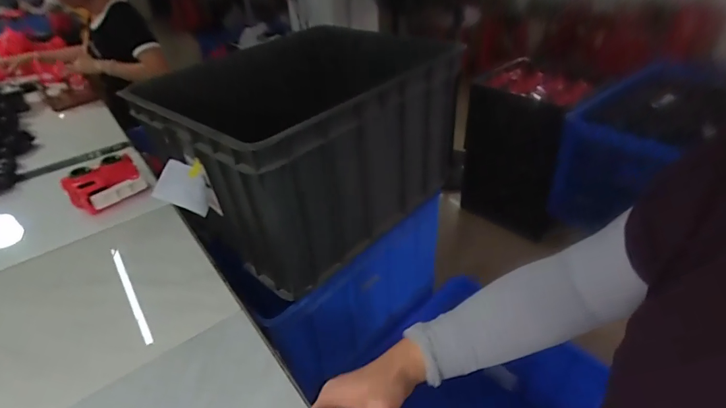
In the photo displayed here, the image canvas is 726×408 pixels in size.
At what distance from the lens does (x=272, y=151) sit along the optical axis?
58.0 cm

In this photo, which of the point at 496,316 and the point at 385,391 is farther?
the point at 496,316

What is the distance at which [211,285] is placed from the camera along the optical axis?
0.708m

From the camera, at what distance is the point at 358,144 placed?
0.898 metres

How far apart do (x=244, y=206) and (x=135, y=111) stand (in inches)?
12.01

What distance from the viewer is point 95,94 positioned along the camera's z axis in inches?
49.72

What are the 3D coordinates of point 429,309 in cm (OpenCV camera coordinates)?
(19.3, 30.8, 115.9)

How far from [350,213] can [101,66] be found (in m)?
0.857

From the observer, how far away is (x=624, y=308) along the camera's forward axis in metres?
0.360

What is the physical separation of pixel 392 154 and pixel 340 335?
18.70 inches

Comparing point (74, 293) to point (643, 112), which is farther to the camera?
point (643, 112)

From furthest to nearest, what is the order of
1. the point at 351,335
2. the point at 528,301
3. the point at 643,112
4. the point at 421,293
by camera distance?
1. the point at 643,112
2. the point at 421,293
3. the point at 351,335
4. the point at 528,301

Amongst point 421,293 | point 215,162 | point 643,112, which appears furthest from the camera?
point 643,112

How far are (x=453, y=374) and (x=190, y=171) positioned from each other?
0.569m

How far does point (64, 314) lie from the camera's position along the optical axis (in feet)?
2.137

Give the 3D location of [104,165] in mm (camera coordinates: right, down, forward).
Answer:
(-554, -83, 853)

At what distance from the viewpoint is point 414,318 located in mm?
1146

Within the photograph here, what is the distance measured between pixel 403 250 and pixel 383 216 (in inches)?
10.05

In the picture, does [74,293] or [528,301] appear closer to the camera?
[528,301]

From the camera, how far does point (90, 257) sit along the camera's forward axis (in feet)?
2.368

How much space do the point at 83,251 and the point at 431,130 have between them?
829 millimetres

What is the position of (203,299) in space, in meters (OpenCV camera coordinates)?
(-0.274, 0.163, 0.682)

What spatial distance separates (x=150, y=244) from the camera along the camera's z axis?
2.510ft
